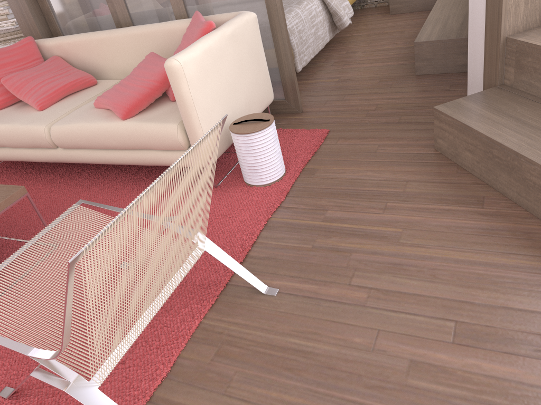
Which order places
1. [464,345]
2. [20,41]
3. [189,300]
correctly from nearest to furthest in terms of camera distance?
[464,345]
[189,300]
[20,41]

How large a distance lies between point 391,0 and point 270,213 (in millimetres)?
3585

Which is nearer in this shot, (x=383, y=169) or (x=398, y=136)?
(x=383, y=169)

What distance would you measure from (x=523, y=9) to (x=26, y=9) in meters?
3.51

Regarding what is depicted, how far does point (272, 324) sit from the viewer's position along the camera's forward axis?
1.70m

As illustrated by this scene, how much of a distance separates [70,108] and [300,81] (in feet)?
5.80

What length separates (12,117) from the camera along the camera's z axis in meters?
3.09

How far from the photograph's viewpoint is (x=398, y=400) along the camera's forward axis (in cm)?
135

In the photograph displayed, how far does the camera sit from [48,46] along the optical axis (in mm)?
3516

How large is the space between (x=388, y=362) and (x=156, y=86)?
74.4 inches

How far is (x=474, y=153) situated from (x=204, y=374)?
1.51 meters

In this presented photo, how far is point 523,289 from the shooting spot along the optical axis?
159 centimetres

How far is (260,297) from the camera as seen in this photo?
1.82m

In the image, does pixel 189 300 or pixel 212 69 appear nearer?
pixel 189 300

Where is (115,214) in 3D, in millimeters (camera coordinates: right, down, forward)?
(-858, 66, 2591)

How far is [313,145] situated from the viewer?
2.77m

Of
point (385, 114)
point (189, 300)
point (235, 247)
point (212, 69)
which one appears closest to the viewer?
point (189, 300)

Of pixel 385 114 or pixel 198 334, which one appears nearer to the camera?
pixel 198 334

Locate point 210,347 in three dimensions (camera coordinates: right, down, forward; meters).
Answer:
(-0.22, 0.52, 1.67)

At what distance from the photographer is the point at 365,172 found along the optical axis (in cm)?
243

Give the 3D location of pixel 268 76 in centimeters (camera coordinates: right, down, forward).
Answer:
(-2, -80, 297)

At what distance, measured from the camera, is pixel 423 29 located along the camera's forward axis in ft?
11.4

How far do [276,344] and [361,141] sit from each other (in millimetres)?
1480
